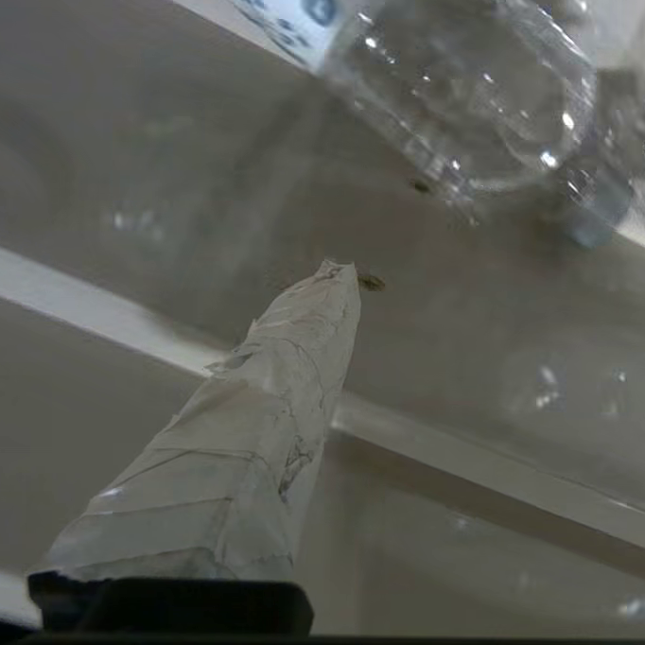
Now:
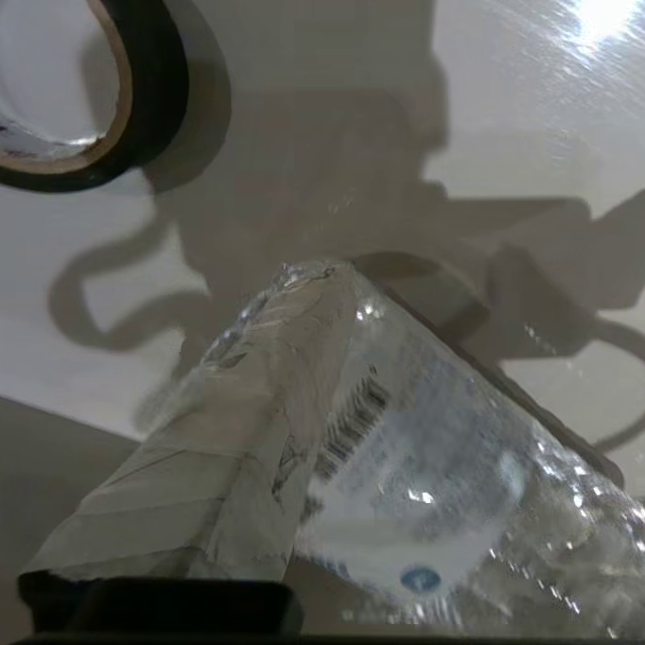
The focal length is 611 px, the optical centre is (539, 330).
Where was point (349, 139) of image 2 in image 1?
out of view
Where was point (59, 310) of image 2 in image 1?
out of view
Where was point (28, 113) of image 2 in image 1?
out of view
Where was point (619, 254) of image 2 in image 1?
out of view
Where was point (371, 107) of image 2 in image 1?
out of view
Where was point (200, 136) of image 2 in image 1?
out of view
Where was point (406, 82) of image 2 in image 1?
out of view
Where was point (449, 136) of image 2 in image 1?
out of view
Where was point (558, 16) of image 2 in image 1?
out of view
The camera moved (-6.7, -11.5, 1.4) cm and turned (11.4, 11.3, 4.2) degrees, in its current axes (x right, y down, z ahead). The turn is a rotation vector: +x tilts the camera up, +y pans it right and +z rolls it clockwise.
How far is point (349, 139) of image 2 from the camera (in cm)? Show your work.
Same point in image 1: out of view, so can't triangulate
Depth ≈ 16.7 cm
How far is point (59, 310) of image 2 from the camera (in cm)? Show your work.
Same point in image 1: out of view, so can't triangulate
Depth ≈ 18.0 cm
